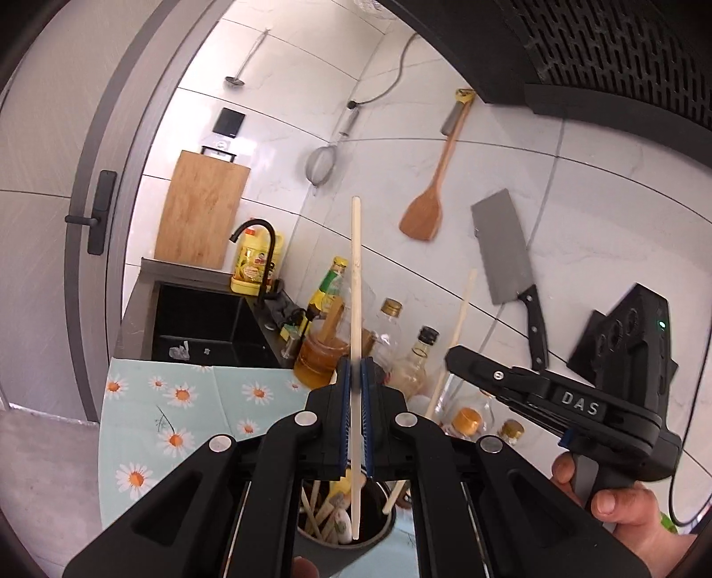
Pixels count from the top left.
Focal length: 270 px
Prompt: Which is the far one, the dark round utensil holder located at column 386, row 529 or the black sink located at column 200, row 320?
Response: black sink

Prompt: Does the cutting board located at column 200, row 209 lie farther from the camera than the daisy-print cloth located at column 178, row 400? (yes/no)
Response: yes

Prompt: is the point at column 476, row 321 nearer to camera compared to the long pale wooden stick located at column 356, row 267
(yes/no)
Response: no

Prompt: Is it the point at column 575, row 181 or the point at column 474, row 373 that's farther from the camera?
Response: point at column 575, row 181

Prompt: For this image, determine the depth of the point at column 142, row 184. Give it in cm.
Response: 61.5

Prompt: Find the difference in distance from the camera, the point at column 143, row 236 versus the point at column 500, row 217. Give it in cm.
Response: 29.1

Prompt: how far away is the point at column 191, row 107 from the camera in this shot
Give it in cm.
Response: 58.8

